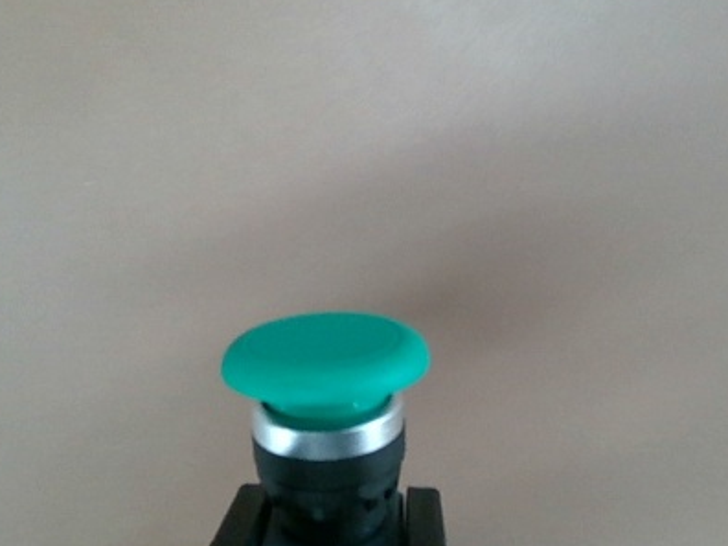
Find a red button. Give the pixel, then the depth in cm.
I can't answer that: there isn't a red button in the photo.
